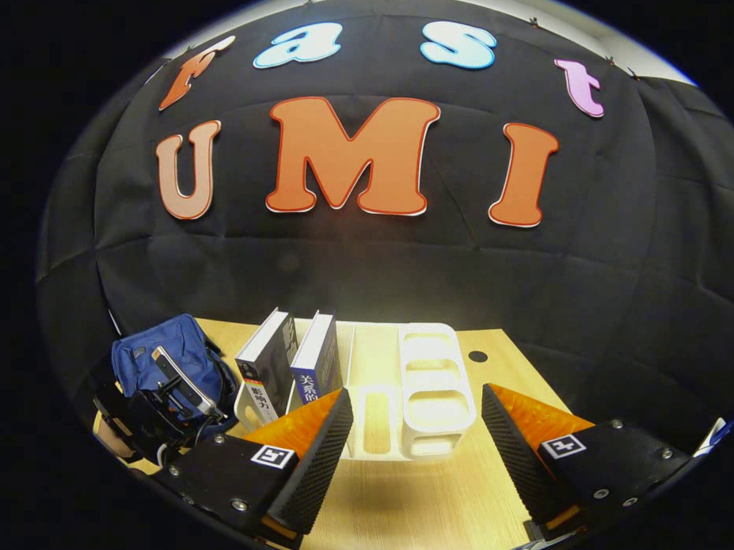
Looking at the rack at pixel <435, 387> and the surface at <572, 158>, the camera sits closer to the rack at pixel <435, 387>.
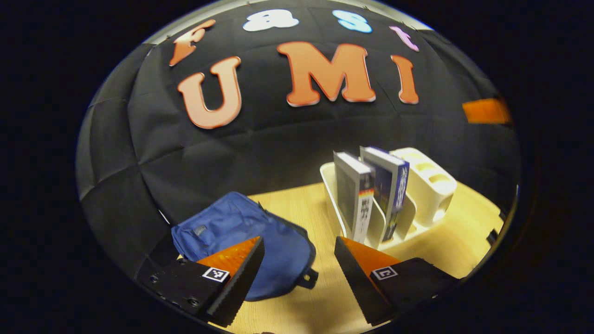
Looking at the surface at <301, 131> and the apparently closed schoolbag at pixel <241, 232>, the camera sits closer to the apparently closed schoolbag at pixel <241, 232>.
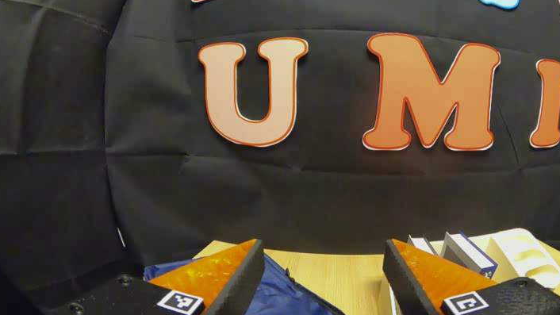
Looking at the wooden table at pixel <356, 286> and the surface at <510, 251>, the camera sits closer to the surface at <510, 251>.
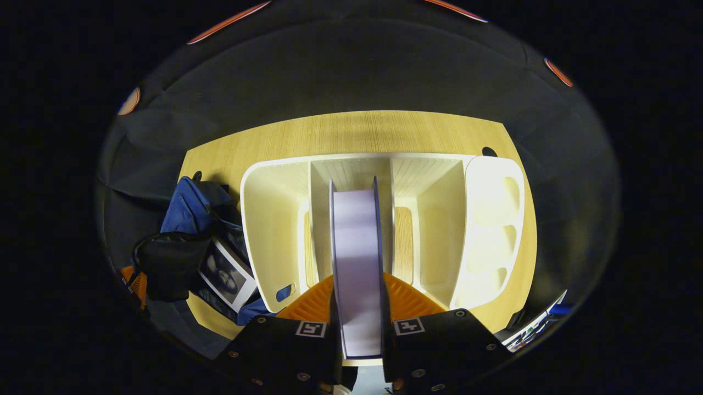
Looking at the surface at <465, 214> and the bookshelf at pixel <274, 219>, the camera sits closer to the surface at <465, 214>.
